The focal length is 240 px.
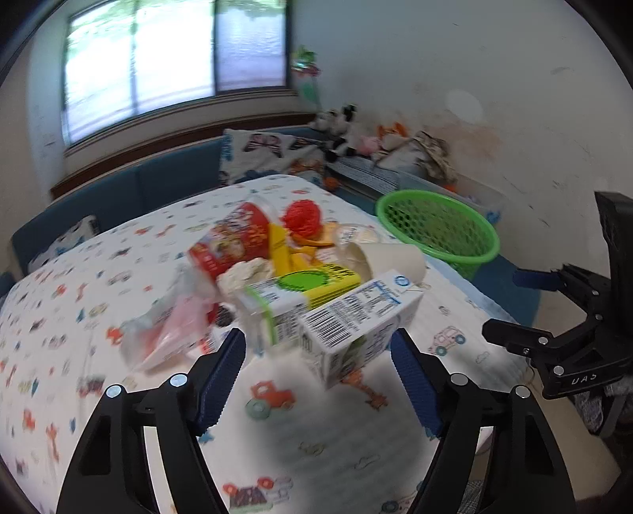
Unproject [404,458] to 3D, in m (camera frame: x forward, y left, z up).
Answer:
(0.141, -0.071, -0.151)

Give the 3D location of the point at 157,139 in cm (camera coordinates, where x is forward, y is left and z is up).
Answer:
(118.9, 105.1, 86.1)

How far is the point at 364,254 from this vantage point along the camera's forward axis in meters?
0.25

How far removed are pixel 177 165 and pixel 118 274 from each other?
100.2 centimetres

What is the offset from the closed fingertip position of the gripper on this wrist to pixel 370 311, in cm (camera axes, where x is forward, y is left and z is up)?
(5.5, -4.2, 0.2)

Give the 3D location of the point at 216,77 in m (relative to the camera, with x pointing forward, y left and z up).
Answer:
(1.419, 0.826, 1.588)

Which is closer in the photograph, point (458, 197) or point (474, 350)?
point (474, 350)

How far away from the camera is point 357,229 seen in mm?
339

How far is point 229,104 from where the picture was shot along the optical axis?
5.094 feet

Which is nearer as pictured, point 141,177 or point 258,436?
point 258,436

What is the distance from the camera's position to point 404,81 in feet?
3.08

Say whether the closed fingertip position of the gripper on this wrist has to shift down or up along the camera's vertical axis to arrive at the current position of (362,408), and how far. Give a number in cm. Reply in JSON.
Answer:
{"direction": "down", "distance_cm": 8.4}

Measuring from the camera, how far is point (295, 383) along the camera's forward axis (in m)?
0.20

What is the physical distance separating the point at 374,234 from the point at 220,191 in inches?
16.84

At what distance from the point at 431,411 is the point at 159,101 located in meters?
2.25

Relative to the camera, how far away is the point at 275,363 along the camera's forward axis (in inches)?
8.56

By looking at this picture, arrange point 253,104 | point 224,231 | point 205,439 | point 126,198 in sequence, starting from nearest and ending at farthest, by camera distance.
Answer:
point 205,439, point 224,231, point 126,198, point 253,104

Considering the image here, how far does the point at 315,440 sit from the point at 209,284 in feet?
0.62

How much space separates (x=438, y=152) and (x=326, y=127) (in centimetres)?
73.9

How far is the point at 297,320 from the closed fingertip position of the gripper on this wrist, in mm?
70

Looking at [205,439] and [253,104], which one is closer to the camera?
[205,439]

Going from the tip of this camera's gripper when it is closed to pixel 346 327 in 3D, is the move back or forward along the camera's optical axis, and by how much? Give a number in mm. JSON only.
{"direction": "forward", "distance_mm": 42}

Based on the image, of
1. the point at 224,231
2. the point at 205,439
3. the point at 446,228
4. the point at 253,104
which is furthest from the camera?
the point at 253,104

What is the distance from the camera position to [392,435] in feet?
0.52

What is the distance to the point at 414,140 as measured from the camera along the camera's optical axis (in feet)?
3.19

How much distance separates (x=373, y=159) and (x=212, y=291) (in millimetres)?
1161

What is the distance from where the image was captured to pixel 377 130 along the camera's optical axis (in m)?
1.20
